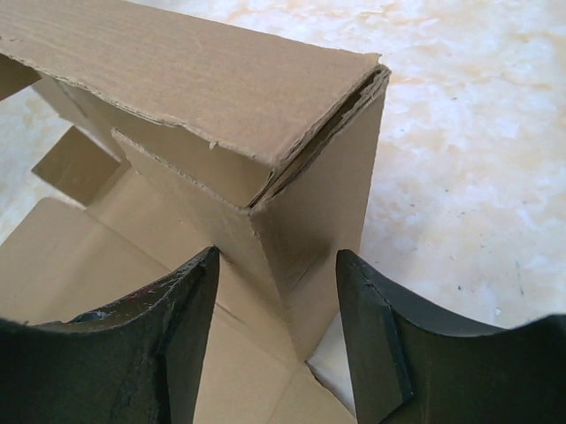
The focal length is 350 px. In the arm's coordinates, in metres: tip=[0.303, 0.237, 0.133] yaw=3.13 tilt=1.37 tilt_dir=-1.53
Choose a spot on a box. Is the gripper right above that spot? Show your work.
Box: pixel (203, 71)
Going straight down, the gripper lands at: (274, 261)
Gap right in the picture ~ -0.008 m
Gap up in the picture ~ 0.042 m
Picture right, in the arm's axes = (cos(yaw), sin(yaw)) = (cos(3.13), sin(3.13)) = (-1.000, 0.012)
Picture up, in the arm's axes = (-sin(yaw), cos(yaw)) = (-0.012, -1.000)
Move = gap right * picture right + gap up * picture up = -0.008 * (-1.000, 0.012) + 0.042 * (-0.012, -1.000) = (0.007, -0.042) m
Target = tip + move = (0.303, 0.237) + (0.007, -0.042) = (0.310, 0.195) m
Distance to move = sqrt(0.007**2 + (-0.042)**2) = 0.043 m
Lined up (within 0.02 m)? 0.043 >= 0.02, so no
